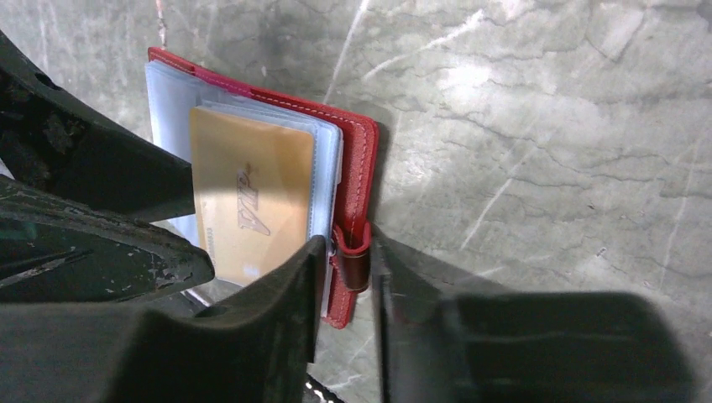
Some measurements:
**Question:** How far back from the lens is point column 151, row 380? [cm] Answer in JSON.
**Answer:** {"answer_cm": 3.6}

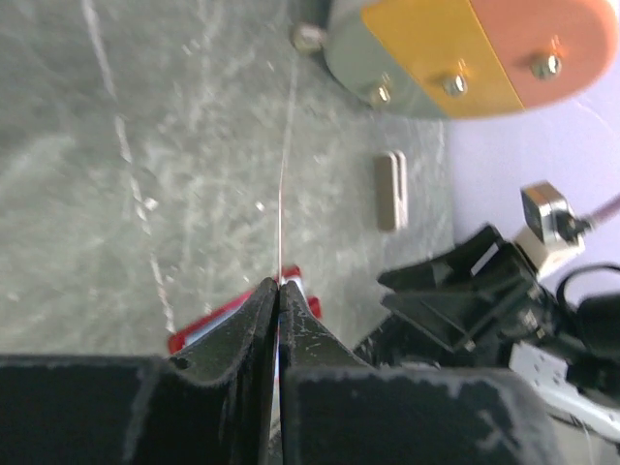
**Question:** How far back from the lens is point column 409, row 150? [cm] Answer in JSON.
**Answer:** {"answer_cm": 62.6}

